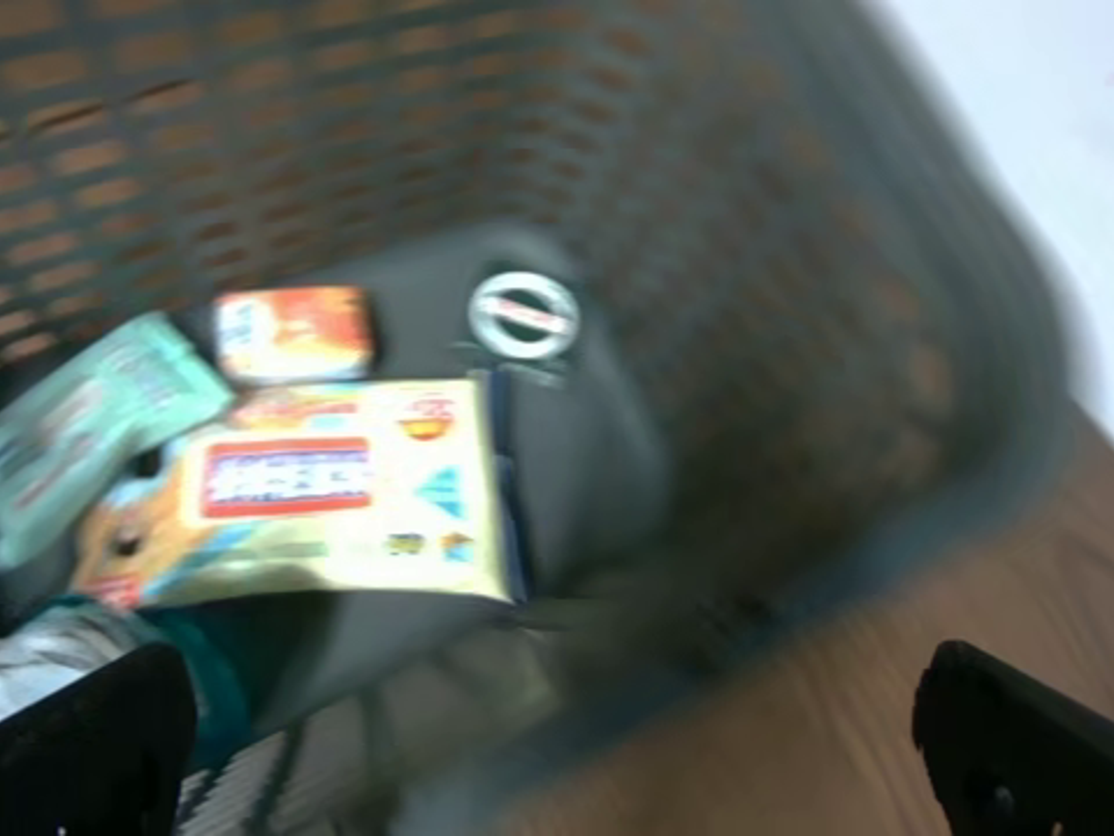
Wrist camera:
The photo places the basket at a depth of 12 inches.
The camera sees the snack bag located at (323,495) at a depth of 15 inches.
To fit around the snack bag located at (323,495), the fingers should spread 4 inches.
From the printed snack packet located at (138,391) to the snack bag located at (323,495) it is 4 inches.
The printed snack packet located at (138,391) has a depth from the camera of 14 inches.
